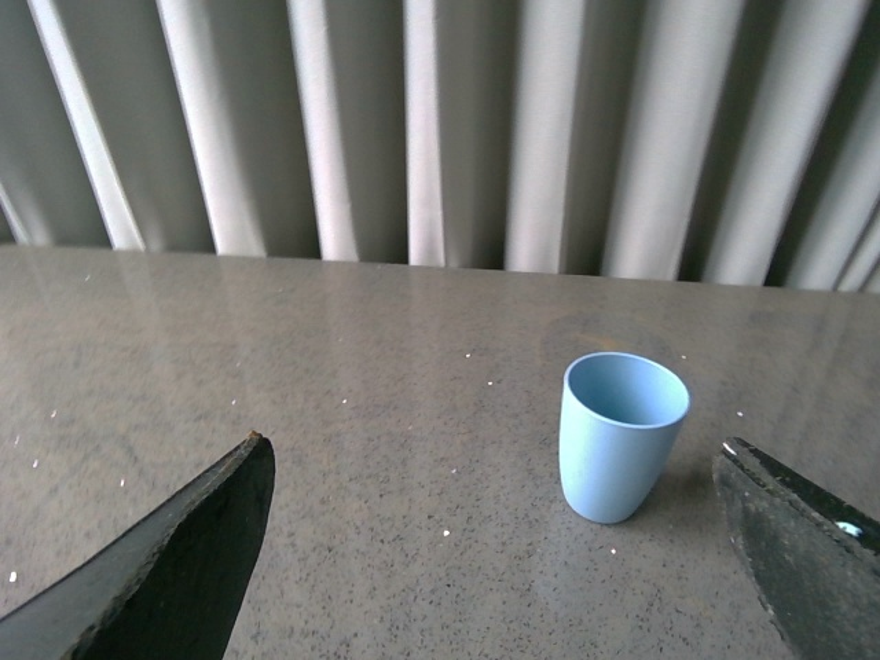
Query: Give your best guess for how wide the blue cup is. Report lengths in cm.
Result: About 6.9 cm.
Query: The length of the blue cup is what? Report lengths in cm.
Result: About 11.6 cm.
